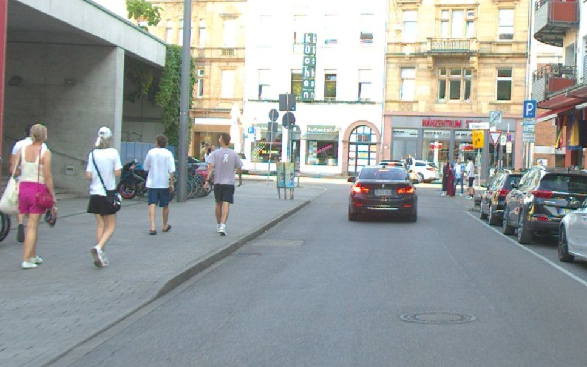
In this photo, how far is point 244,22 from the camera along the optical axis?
3017 inches

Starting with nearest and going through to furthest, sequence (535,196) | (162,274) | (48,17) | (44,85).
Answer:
(162,274) < (535,196) < (48,17) < (44,85)

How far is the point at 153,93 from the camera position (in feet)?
125

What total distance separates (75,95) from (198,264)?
15706 millimetres

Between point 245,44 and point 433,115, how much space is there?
16617 mm

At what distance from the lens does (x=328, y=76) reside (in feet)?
242

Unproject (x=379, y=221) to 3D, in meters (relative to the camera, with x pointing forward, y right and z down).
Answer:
(25.91, 2.26, 0.96)

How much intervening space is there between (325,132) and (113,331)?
64126 mm

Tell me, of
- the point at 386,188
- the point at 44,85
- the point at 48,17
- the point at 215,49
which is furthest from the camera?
the point at 215,49

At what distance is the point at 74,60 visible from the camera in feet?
94.6

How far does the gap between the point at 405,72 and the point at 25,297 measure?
61000 mm

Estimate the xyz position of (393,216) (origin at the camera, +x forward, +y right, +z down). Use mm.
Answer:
(25476, 2616, 811)

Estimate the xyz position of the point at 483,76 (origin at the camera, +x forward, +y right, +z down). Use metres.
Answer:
(67.34, 13.20, -7.10)

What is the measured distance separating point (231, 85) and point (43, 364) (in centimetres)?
7017

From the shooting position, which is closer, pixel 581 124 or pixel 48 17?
pixel 48 17

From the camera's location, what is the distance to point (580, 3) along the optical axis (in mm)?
37387

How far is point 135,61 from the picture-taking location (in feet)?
108

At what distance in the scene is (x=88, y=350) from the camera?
8.44 meters

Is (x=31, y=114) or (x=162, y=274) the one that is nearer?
(x=162, y=274)

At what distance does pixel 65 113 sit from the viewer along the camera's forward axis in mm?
28943

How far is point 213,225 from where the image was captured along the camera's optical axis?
2192cm

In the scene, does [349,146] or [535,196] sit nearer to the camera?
[535,196]

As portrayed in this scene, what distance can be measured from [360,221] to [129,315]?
1491 centimetres
